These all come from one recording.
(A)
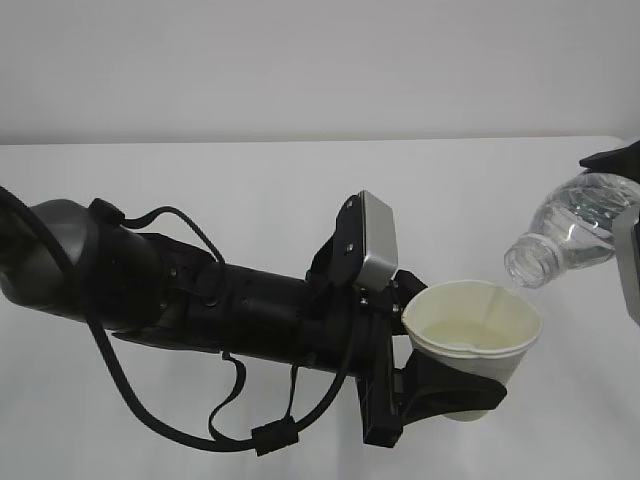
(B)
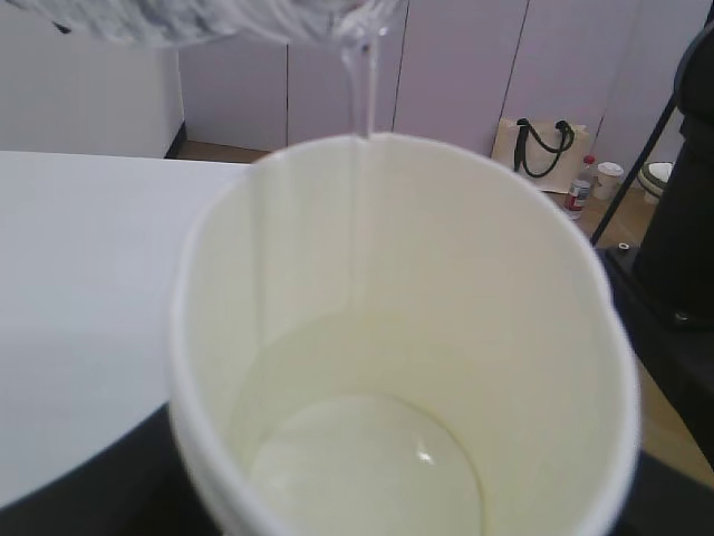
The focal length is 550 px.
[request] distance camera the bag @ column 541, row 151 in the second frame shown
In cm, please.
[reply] About 218 cm
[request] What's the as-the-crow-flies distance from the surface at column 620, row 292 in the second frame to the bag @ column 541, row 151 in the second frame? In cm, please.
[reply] About 198 cm
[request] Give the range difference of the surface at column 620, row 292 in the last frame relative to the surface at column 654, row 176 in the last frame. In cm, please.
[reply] About -154 cm
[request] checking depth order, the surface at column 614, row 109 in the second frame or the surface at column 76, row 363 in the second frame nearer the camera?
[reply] The surface at column 76, row 363 in the second frame
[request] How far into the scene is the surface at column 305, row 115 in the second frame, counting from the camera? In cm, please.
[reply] About 204 cm
